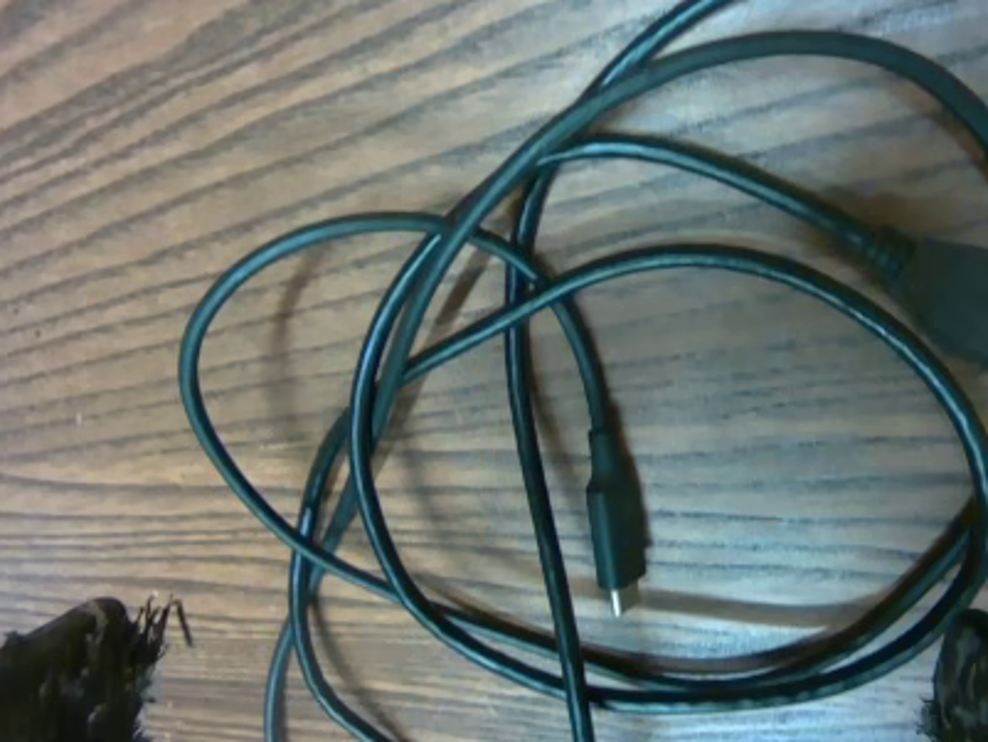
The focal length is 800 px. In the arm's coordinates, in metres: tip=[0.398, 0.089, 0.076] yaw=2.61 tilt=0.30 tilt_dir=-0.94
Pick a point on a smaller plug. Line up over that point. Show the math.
Smaller plug: pixel (617, 513)
Going straight down, the gripper lands at: (659, 403)
Offset right in the picture ≈ -0.008 m
Offset up in the picture ≈ -0.024 m
Picture right, in the arm's axes = (cos(yaw), sin(yaw)) = (cos(2.61), sin(2.61)) = (-0.862, 0.507)
Picture up, in the arm's axes = (-sin(yaw), cos(yaw)) = (-0.507, -0.862)
Move = offset right × picture right + offset up × picture up = -0.008 × (-0.862, 0.507) + (-0.024) × (-0.507, -0.862) = (0.019, 0.017) m
Target = tip + move = (0.398, 0.089) + (0.019, 0.017) = (0.417, 0.106) m
Length of the move = √(0.019² + 0.017²) = 0.025 m
Already lined up (within 0.02 m)? 0.025 ≥ 0.02, so no
